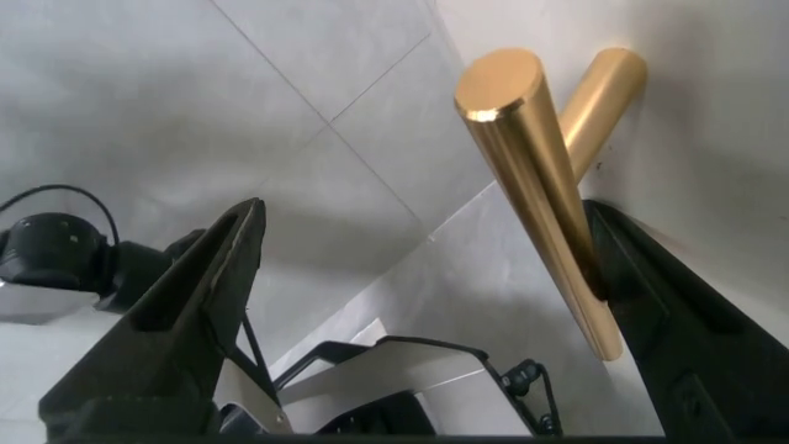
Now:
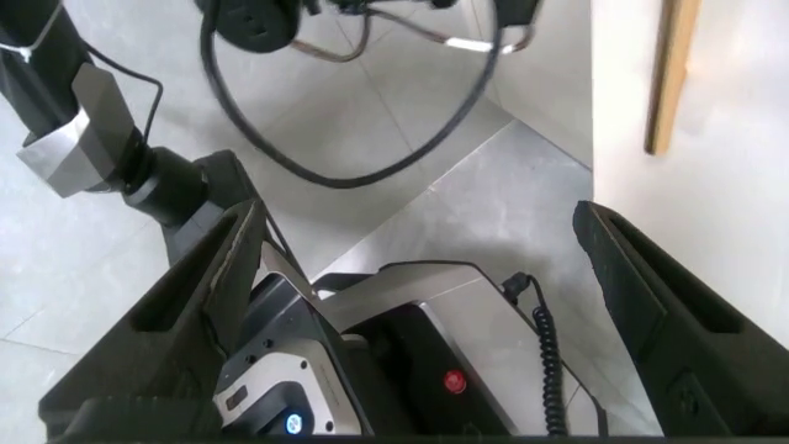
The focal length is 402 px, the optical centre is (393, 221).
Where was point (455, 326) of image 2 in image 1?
[456, 423]
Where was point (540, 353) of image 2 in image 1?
out of view
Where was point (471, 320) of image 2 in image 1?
[473, 417]
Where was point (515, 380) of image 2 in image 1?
out of view
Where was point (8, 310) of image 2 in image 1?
[30, 369]
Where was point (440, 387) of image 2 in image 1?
out of view
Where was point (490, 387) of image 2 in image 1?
out of view
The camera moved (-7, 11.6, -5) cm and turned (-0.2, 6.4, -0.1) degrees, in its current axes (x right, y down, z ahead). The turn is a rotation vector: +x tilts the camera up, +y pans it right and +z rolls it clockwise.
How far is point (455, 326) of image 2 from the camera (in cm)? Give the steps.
In image 1: (456, 423)
Lens distortion: small
Corrected for the turn = (456, 423) rotated by (0.2, -6.4, 0.1) degrees = (410, 419)
Disparity in y = 419 - 326 = 93 px
Pixels from centre = 419 - 221 = 198 px
Depth = (focal length * move down - pixels from centre * move ahead) / disparity = (402 * 11.6 - 198 * (-5)) / 93 = (4663.2 - (-990)) / 93 = 5653.2 / 93 = 60.8 cm
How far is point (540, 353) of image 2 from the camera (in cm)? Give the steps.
In image 1: out of view, so can't triangulate
Estimated depth ~ 55.7 cm
